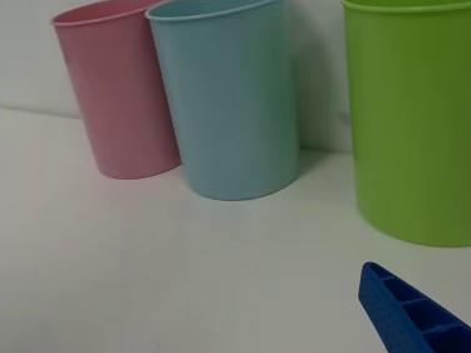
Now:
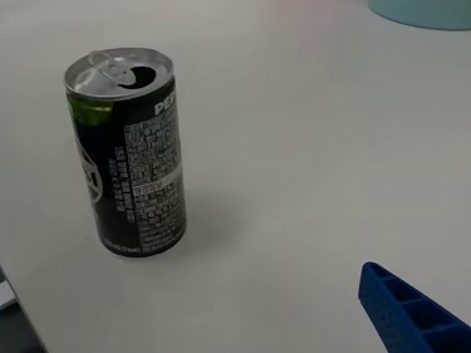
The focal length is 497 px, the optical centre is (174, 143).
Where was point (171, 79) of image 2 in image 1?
out of view
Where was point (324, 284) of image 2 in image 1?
out of view
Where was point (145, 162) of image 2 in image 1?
out of view
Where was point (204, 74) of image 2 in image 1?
[45, 309]
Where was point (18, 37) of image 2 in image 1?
out of view
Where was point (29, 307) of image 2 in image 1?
out of view
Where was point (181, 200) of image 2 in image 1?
out of view
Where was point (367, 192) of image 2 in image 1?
out of view
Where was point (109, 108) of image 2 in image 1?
out of view
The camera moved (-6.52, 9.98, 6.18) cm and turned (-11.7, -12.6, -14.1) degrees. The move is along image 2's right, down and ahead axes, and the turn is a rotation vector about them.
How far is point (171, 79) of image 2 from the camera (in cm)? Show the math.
Match in image 1: out of view, so can't triangulate
Depth by eye ≈ 22.9 cm
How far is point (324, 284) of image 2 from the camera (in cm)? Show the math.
Match in image 1: out of view, so can't triangulate
Depth by eye ≈ 24.8 cm
